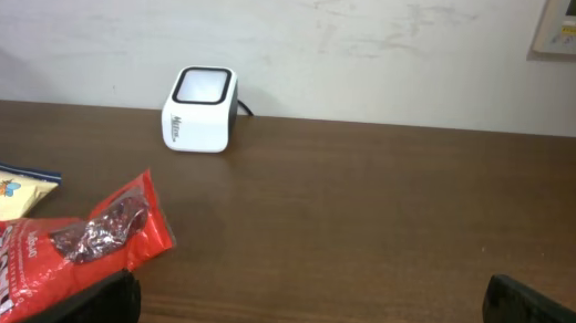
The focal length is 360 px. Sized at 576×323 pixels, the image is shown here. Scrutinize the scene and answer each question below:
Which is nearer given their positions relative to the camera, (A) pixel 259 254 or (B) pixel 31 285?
(B) pixel 31 285

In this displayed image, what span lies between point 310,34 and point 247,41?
0.329 ft

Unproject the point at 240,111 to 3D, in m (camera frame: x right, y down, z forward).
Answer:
(-0.081, -0.088, 0.632)

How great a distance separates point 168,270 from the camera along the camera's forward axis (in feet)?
1.06

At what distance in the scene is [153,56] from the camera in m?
0.60

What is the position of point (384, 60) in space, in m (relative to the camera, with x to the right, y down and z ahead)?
(0.155, -0.161, 0.561)

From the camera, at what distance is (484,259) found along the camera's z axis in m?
0.34

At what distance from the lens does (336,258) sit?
33.9 centimetres

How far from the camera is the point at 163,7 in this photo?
0.56 metres

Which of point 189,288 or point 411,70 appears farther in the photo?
point 411,70

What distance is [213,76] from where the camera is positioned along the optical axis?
1.779 feet

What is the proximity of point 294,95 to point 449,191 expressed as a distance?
0.967 ft

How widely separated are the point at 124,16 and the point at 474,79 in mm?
563

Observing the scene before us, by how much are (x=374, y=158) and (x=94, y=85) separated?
490 millimetres

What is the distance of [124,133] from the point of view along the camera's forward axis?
0.56 metres

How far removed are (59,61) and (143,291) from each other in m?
0.49

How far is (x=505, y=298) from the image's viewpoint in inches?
3.21

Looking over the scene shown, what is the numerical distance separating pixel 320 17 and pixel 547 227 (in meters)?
0.41

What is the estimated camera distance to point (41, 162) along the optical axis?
480mm

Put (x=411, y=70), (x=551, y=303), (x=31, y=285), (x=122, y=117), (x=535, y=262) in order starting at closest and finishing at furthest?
(x=551, y=303), (x=31, y=285), (x=535, y=262), (x=411, y=70), (x=122, y=117)

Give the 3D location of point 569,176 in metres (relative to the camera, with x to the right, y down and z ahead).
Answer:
(0.402, 0.021, 0.484)

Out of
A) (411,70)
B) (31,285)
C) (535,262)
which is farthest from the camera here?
(411,70)
